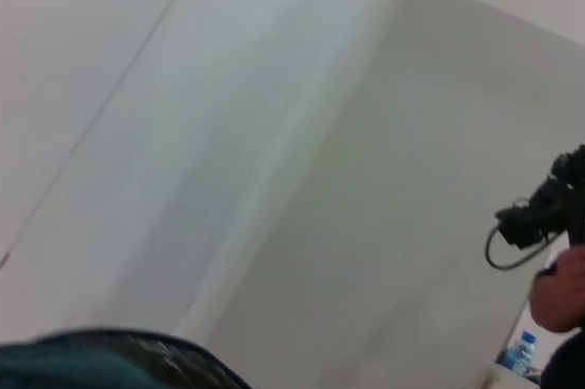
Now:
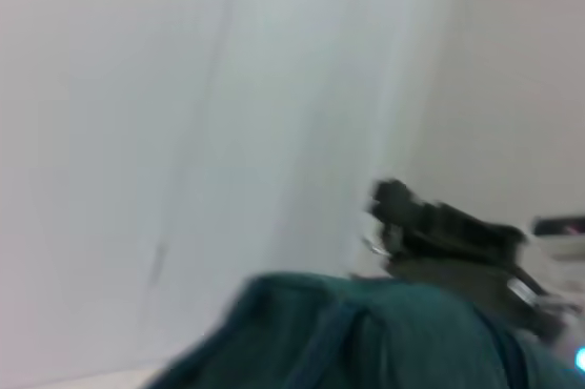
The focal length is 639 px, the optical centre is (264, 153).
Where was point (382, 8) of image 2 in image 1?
[296, 68]
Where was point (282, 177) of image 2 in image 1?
[156, 211]
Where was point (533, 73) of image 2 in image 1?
[413, 159]
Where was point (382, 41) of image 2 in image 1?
[288, 98]
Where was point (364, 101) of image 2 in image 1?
[256, 150]
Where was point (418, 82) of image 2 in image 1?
[310, 141]
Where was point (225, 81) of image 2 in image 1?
[125, 110]
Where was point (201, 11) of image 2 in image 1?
[120, 37]
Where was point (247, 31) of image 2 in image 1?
[161, 65]
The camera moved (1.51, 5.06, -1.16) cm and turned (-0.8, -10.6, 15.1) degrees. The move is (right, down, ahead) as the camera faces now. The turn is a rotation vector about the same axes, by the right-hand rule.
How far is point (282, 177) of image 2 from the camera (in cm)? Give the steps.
In image 1: (156, 211)
Lens distortion: small
Without the rotation = (156, 211) rotated by (0.8, 10.6, -15.1) degrees = (291, 212)
Disparity in y = 212 − 177 = 35 px
Pixels from centre = 212 − 153 = 59 px
Depth = (focal length × move down − pixels from centre × move ahead) / disparity = (639 × 5.06 − 59 × (-1.16)) / 35 = (3233.34 − (-68.44)) / 35 = 3301.78 / 35 = 94.3 cm
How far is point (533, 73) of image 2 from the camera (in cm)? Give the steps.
In image 1: (413, 159)
Lens distortion: small
Without the rotation = (413, 159) rotated by (0.8, 10.6, -15.1) degrees = (538, 93)
Disparity in y = 93 − 73 = 20 px
Pixels from centre = 93 − 153 = -60 px
Depth = (focal length × move down − pixels from centre × move ahead) / disparity = (639 × 5.06 − (-60) × (-1.16)) / 20 = (3233.34 − 69.6) / 20 = 3163.74 / 20 = 158.2 cm
